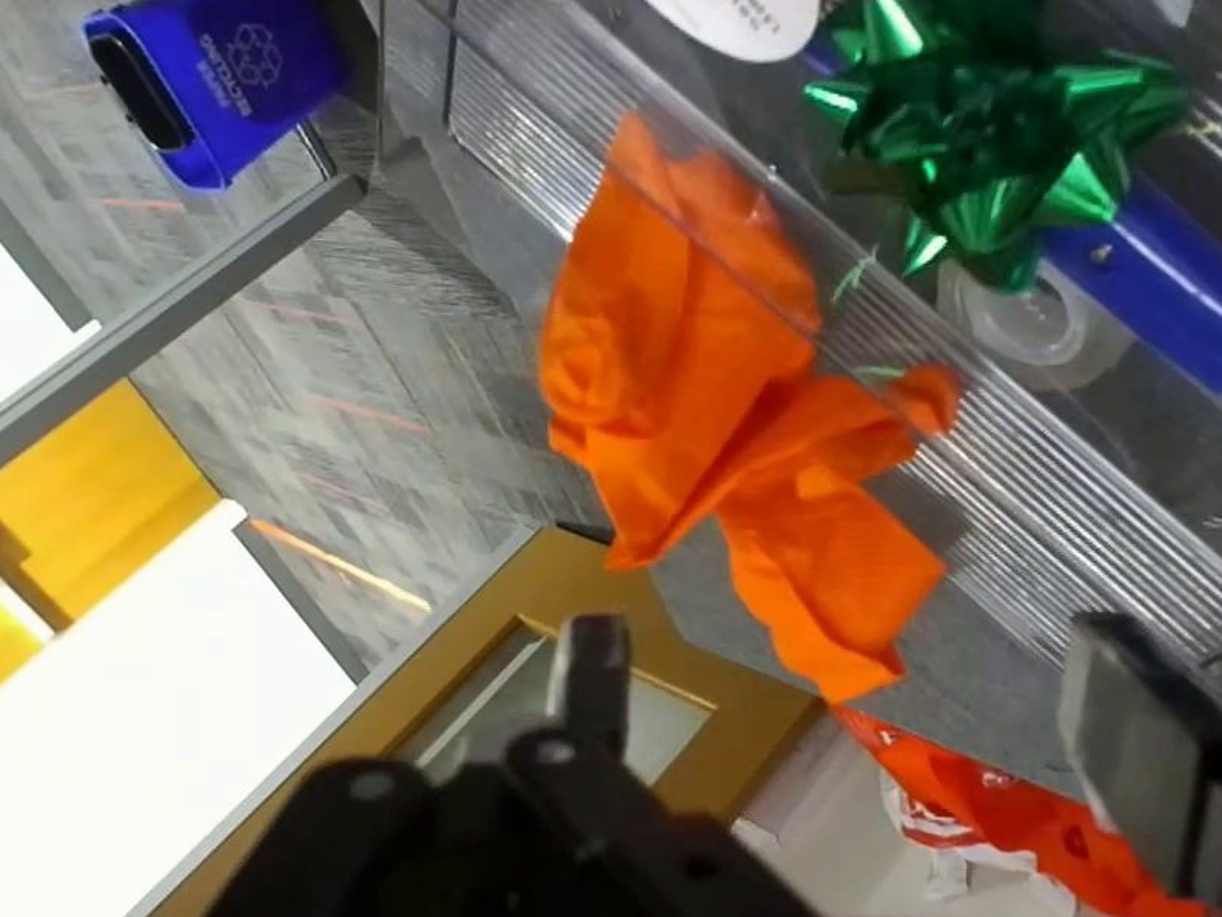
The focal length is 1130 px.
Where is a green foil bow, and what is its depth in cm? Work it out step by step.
Position in the image: (991, 128)
Edges: (849, 66), (1115, 213)
Size in pixels = √((1115 - 849)² + (213 - 66)²) = 304 px
Actual size ≈ 6.2 cm
Distance from the camera = focal length × actual size / size in pixels = 1130 × 6.2 / 304 = 23.0 cm
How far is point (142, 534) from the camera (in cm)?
459.1
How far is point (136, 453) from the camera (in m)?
4.54
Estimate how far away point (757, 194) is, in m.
0.27
